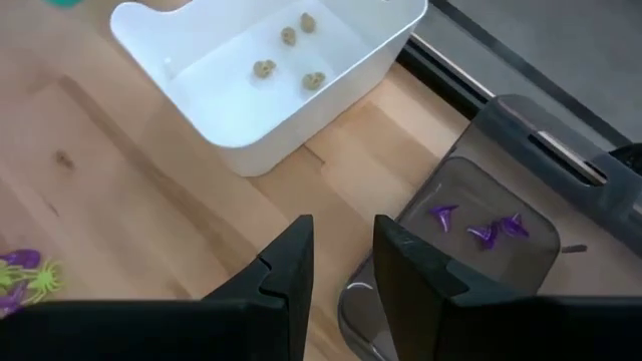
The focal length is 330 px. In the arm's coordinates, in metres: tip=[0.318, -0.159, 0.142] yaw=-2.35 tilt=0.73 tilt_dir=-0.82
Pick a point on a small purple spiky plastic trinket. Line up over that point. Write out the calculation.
Small purple spiky plastic trinket: at (442, 211)
Spot straight below the gripper: (327, 272)
Error right in the image ~ 0.094 m
Error up in the image ~ 0.050 m
Image right, in the arm's axes = (cos(yaw), sin(yaw)) = (cos(-2.35), sin(-2.35)) = (-0.703, -0.711)
Image up, in the arm's axes = (-sin(yaw), cos(yaw)) = (0.711, -0.703)
Move = error right * image right + error up * image up = 0.094 * (-0.703, -0.711) + 0.050 * (0.711, -0.703) = (-0.031, -0.102) m
Goal = tip + move = (0.318, -0.159) + (-0.031, -0.102) = (0.287, -0.261) m
Length of the move = sqrt((-0.031)**2 + (-0.102)**2) = 0.107 m
Already lined up (within 0.02 m)? 0.107 >= 0.02, so no
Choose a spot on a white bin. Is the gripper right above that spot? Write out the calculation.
White bin: at (197, 44)
Spot straight below the gripper: (327, 272)
Error right in the image ~ -0.114 m
Error up in the image ~ 0.187 m
Image right, in the arm's axes = (cos(yaw), sin(yaw)) = (cos(-2.35), sin(-2.35)) = (-0.703, -0.711)
Image up, in the arm's axes = (-sin(yaw), cos(yaw)) = (0.711, -0.703)
Move = error right * image right + error up * image up = -0.114 * (-0.703, -0.711) + 0.187 * (0.711, -0.703) = (0.213, -0.050) m
Goal = tip + move = (0.318, -0.159) + (0.213, -0.050) = (0.531, -0.209) m
Length of the move = sqrt(0.213**2 + (-0.050)**2) = 0.219 m
Lined up (within 0.02 m)? 0.219 >= 0.02, so no
